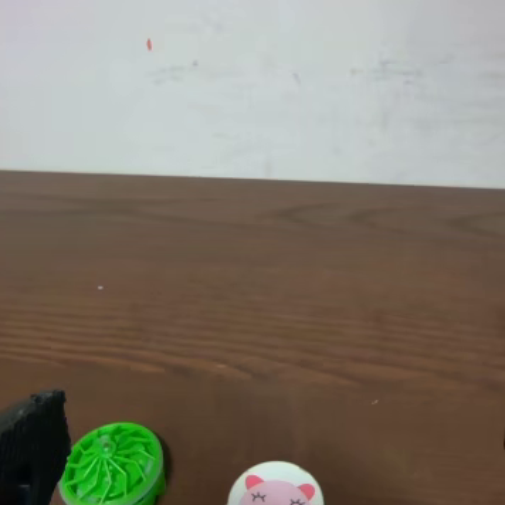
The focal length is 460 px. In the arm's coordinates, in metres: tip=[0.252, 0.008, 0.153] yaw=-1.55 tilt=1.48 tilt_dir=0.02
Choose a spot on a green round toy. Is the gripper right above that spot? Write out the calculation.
Green round toy: at (115, 461)
Going straight down, the gripper lands: below the image
Offset right in the image ≈ -0.080 m
Offset up in the image ≈ 0.080 m
Image right, in the arm's axes = (cos(yaw), sin(yaw)) = (cos(-1.55), sin(-1.55)) = (0.021, -1.000)
Image up, in the arm's axes = (-sin(yaw), cos(yaw)) = (1.000, 0.021)
Move = offset right × image right + offset up × image up = -0.080 × (0.021, -1.000) + 0.080 × (1.000, 0.021) = (0.078, 0.082) m
Goal = tip + move = (0.252, 0.008) + (0.078, 0.082) = (0.330, 0.090) m
Length of the move = √(0.078² + 0.082²) = 0.113 m
Lined up (within 0.02 m)? 0.113 ≥ 0.02, so no
